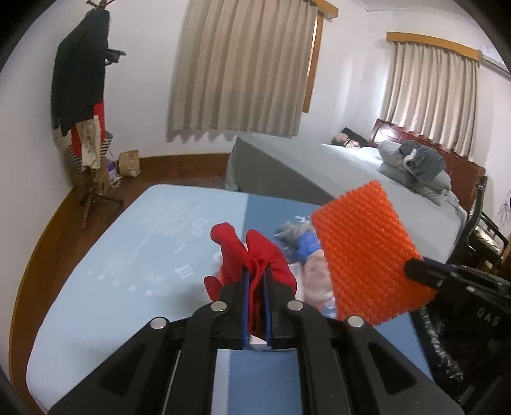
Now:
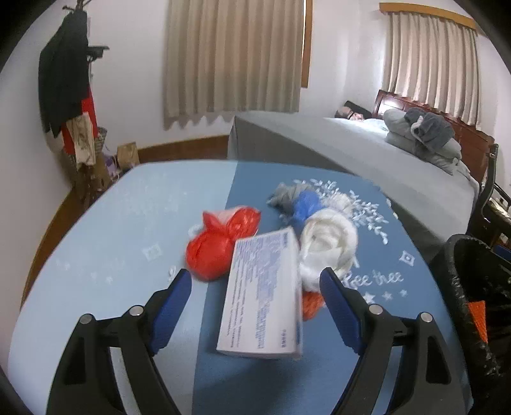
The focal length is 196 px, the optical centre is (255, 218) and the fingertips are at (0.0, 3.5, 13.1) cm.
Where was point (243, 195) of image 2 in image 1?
[255, 227]
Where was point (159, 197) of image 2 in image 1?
[181, 222]
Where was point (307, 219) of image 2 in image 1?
[308, 256]
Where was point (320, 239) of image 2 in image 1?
[317, 271]
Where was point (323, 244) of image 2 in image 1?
[319, 274]
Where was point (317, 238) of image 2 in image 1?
[316, 270]
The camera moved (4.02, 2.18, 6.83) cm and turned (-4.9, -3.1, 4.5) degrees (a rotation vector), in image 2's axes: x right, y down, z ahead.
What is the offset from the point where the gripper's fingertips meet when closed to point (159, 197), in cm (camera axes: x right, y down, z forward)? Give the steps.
In image 1: (181, 222)
Lens distortion: too large to triangulate
Estimated depth ≈ 30.9 cm
Right of the camera ≈ -16.5 cm
Down from the camera ≈ -3.6 cm
Offset = (right, down, depth) - fingertips = (-16.5, -3.6, 30.9) - (0.0, 3.5, 13.1) = (-16.5, -7.1, 17.8) cm
Would the fingertips close on that exact spot? no
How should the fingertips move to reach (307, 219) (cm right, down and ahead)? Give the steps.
In image 1: (308, 256)
Lens distortion: too large to triangulate
Estimated depth ≈ 18.8 cm
Right of the camera ≈ 5.1 cm
Down from the camera ≈ 0.2 cm
Offset = (right, down, depth) - fingertips = (5.1, 0.2, 18.8) - (0.0, 3.5, 13.1) = (5.1, -3.3, 5.7) cm
Would the fingertips close on that exact spot? no
